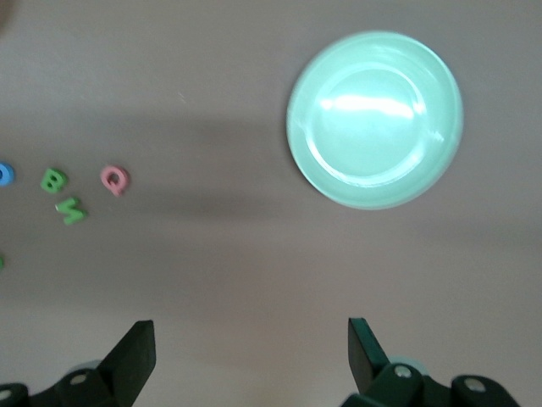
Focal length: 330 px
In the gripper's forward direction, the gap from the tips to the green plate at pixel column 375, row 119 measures 247 millimetres.
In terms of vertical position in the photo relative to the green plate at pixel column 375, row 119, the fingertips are further down.
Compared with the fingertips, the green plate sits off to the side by 137 millimetres to the right.
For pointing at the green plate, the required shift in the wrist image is up.
